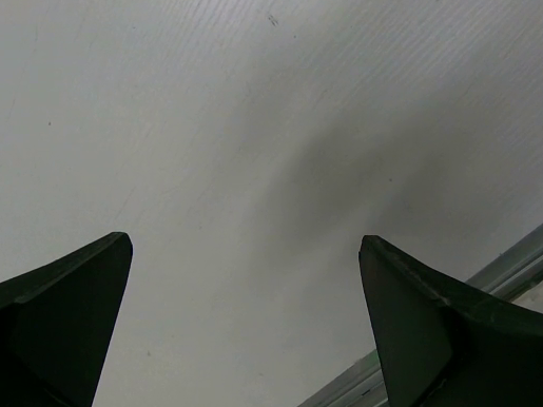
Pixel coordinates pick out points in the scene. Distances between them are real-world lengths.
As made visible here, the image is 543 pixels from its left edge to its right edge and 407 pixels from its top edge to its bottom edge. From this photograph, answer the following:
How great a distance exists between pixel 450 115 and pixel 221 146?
13.7 centimetres

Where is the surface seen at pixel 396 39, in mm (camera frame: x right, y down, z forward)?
(67, -88, 222)

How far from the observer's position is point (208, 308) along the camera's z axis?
33.3cm

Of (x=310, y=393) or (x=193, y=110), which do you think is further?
(x=310, y=393)

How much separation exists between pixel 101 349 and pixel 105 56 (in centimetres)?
19.4

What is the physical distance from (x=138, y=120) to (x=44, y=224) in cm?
13.0

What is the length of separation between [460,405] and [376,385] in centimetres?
29.0

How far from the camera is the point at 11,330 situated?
79 millimetres

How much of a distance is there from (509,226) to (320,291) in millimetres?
131

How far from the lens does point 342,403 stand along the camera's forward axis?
35.9 centimetres

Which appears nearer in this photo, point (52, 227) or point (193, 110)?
point (193, 110)

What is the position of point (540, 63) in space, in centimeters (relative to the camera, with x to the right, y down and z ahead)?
(13.9, -7.2, 21.6)

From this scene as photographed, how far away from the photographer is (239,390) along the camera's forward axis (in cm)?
37.4

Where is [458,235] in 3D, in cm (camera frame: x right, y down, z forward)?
(11.9, 2.0, 26.7)

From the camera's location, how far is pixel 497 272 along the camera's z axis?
274 mm

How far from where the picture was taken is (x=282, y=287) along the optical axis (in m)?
0.310

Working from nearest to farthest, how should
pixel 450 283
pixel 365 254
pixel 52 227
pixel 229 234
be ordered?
pixel 450 283
pixel 365 254
pixel 229 234
pixel 52 227

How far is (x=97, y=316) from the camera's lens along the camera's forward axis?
0.395 feet

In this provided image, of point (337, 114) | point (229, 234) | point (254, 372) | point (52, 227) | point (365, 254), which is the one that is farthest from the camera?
point (254, 372)

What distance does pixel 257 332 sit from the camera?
0.336 metres

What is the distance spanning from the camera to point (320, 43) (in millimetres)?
229

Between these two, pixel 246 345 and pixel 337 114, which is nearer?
pixel 337 114

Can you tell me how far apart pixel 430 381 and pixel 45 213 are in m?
0.313
